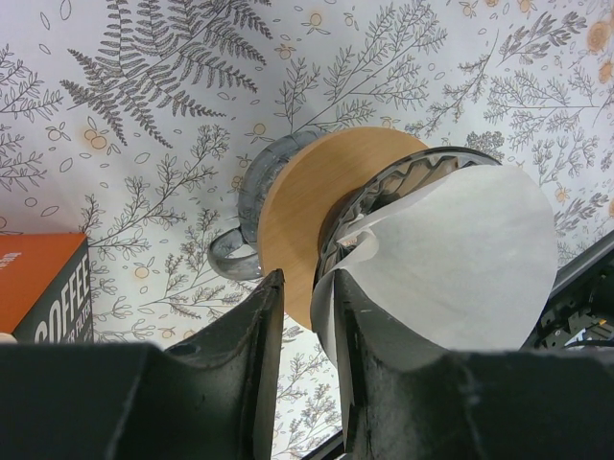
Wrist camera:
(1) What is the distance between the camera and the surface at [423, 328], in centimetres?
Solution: about 16.6 centimetres
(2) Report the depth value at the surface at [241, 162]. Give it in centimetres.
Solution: about 27.7 centimetres
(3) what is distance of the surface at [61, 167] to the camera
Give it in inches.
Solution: about 9.3 inches
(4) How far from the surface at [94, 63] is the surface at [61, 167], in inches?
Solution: about 2.7 inches
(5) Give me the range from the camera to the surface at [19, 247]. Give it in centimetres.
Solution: about 20.9 centimetres
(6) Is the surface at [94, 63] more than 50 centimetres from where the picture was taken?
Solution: no
